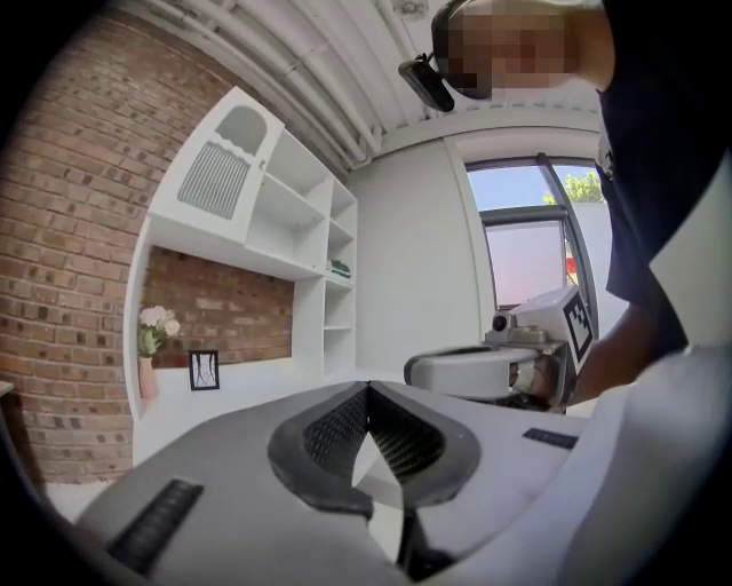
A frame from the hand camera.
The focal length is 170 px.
- Depth of the white shelving at (287, 219) from the viewer? Answer in metres. Tell me briefly.
- About 0.90 metres.
- Please report the distance between the lens and pixel (379, 355). Answer in metres. Tell me briefly.
- Looks like 1.26 metres.
- From where this photo was taken, how far away is pixel (381, 219)? Answer in metres. Tell me briefly.
- Estimated at 1.48 metres.
- Which one is farther, camera-wise: pixel (317, 219) or pixel (339, 197)? Answer in a sentence.
- That would be pixel (339, 197).
- Find the depth of pixel (397, 332). Answer in metres. Tell me briefly.
- 1.23 metres, roughly.
- Pixel (320, 149) — depth? Answer in metres. Tell me briefly.
- Roughly 1.38 metres from the viewpoint.
- How far is pixel (317, 219) located from the white shelving at (287, 219)? Answer in metres. Answer in a sentence.
- They're about 0.18 metres apart.
